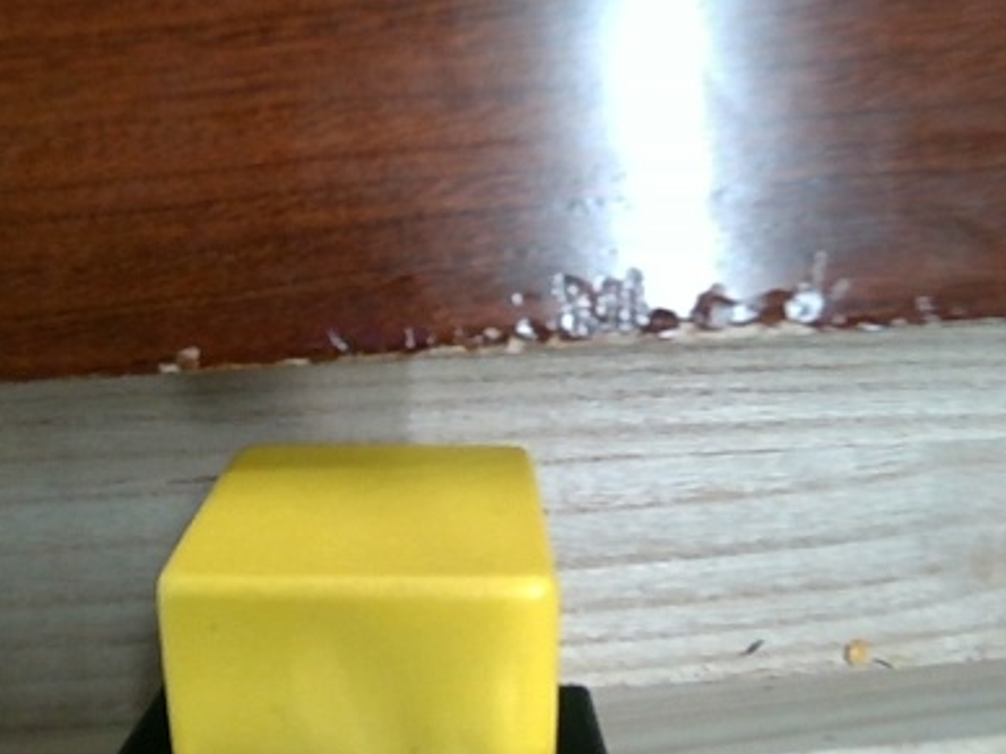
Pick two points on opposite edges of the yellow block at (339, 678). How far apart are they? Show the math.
Actual size ~ 4.8 cm
Endpoints: (165, 678), (554, 678)
Size in pixels = 554 - 165 = 389 px
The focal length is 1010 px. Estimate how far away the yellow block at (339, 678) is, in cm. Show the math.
Distance = focal length * actual size / size in pixels = 1010 * 4.8 / 389 = 12.5 cm
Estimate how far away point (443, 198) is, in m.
0.145
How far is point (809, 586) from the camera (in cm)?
24.3
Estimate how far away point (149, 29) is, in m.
0.142
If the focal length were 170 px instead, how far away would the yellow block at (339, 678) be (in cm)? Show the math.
Distance = focal length * actual size / size in pixels = 170 * 4.8 / 389 = 2.1 cm
